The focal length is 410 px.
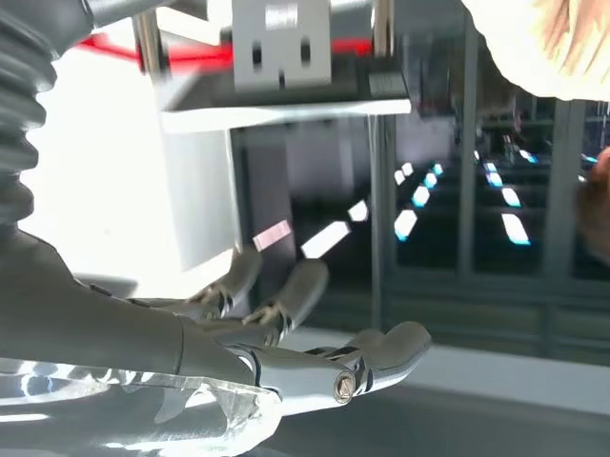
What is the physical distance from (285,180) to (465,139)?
1.38 m

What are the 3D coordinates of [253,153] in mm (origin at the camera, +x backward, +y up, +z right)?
(-3398, 616, -426)

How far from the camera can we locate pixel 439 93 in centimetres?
285.6

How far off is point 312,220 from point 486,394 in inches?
68.39

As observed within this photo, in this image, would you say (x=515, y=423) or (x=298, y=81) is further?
(x=515, y=423)

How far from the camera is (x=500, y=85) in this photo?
106.24 inches

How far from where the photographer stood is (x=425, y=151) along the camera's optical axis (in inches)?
115.36

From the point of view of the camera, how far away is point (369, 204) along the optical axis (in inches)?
121.67

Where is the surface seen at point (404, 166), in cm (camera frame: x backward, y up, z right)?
(-299.5, 45.5, 72.8)

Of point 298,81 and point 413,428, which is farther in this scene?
point 413,428

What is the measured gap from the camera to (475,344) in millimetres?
2839

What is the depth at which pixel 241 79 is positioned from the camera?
0.83 meters

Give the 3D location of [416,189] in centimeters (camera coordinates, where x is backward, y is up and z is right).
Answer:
(-297.3, 27.9, 81.3)

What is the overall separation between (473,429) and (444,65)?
238.9 cm

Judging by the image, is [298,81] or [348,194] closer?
[298,81]

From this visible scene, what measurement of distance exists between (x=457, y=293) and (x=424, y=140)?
3.659ft

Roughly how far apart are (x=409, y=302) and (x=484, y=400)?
799 millimetres

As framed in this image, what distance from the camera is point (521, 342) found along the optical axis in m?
2.73

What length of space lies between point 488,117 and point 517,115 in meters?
0.17

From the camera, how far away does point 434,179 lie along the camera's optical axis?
2.93 meters

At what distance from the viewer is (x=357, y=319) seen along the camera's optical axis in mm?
3188
